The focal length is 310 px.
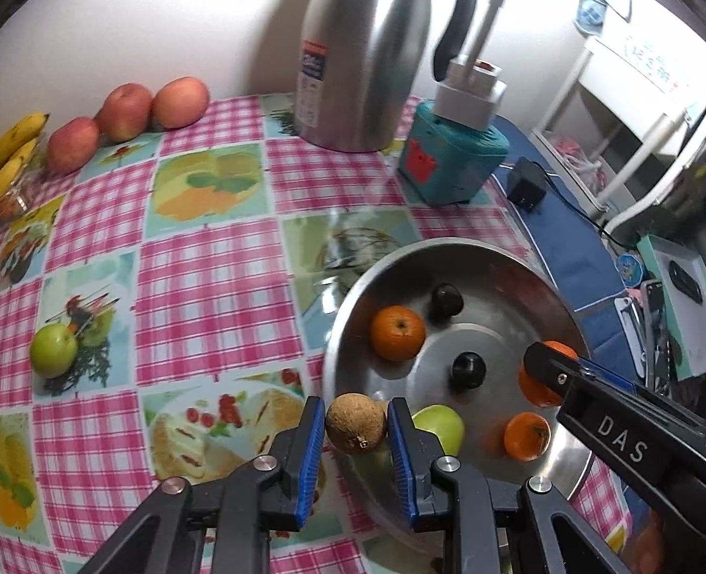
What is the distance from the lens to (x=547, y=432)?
0.164 meters

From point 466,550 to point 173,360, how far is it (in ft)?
0.657

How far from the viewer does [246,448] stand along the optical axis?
161mm

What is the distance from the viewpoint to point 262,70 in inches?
13.08

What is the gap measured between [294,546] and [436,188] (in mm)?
307

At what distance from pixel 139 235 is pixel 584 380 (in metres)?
0.307

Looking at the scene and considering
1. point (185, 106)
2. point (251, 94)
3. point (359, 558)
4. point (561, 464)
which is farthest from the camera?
point (251, 94)

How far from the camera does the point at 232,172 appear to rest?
0.268 meters

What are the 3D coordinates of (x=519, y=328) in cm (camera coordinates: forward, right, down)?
(23.9, 14.6, 3.3)

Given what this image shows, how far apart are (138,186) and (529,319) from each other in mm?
396

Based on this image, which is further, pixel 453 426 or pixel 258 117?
pixel 258 117

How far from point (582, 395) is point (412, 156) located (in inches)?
10.35

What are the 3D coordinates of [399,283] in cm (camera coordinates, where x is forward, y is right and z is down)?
(21.7, 3.3, -0.3)

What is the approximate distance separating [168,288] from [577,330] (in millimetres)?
338

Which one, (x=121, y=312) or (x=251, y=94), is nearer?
(x=121, y=312)

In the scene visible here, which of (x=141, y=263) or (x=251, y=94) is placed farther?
(x=251, y=94)

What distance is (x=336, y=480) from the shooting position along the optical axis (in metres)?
0.161

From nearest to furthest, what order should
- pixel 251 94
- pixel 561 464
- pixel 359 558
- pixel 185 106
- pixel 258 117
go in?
1. pixel 359 558
2. pixel 561 464
3. pixel 185 106
4. pixel 258 117
5. pixel 251 94

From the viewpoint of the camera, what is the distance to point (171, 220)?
0.231 m

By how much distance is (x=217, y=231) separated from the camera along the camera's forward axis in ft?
0.767

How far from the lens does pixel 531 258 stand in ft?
0.952

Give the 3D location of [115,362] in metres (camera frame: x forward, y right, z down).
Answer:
(0.167, -0.171, 0.048)

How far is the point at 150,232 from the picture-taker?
0.222m
